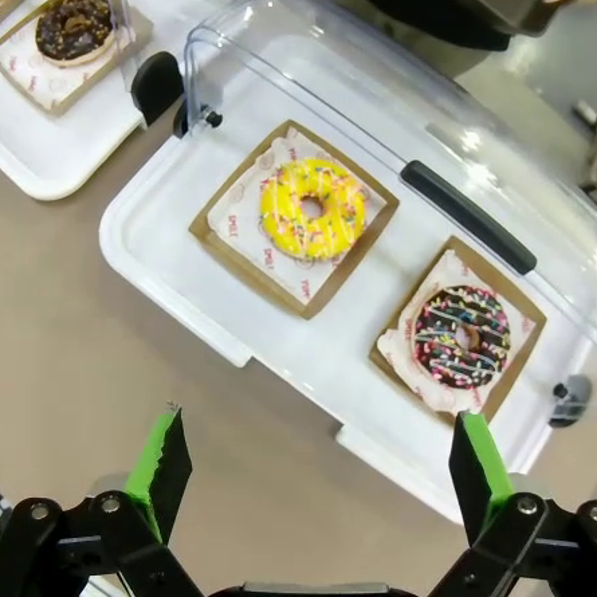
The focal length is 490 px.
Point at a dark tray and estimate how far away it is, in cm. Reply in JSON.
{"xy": [513, 3], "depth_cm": 36.4}
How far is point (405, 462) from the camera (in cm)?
41.9
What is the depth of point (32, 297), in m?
0.41
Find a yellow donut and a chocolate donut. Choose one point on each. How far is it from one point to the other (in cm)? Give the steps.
Yellow donut: at (301, 235), depth ≈ 41.2 cm
Chocolate donut: at (468, 314), depth ≈ 41.5 cm
Difference across the image ≈ 16.4 cm
Depth difference = 41.5 - 41.2 = 0.3 cm
Distance = √(difference across the image² + depth difference²) = √(16.4² + 0.3²) = 16.4 cm
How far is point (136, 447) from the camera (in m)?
0.40
